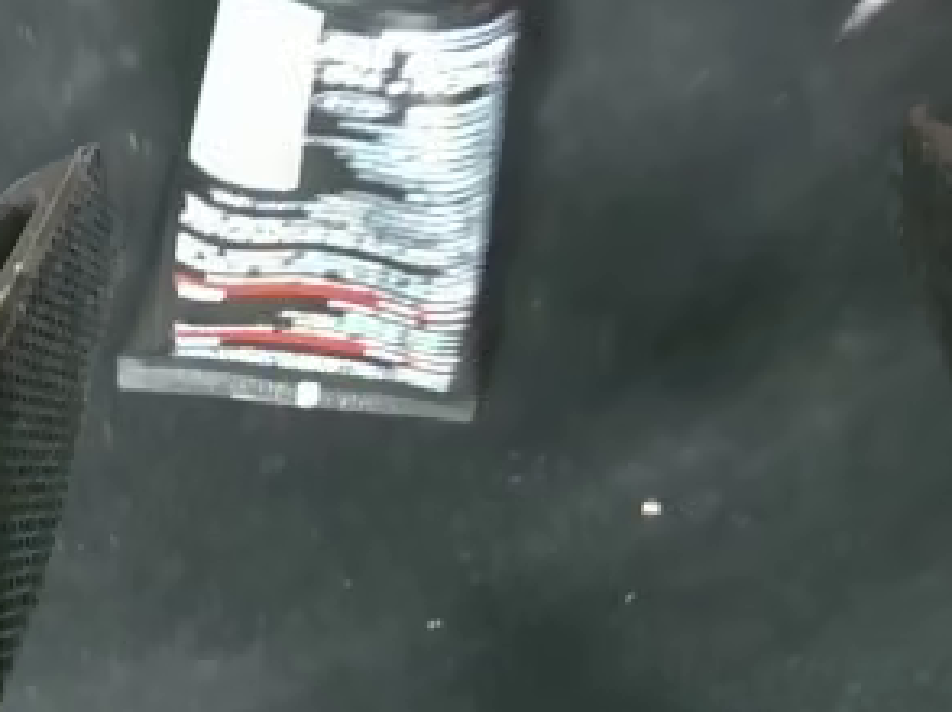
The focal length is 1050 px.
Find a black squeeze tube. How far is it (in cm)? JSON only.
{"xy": [312, 315], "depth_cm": 20.8}
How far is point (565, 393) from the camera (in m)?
0.23
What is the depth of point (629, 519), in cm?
24.1
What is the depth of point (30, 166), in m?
0.21
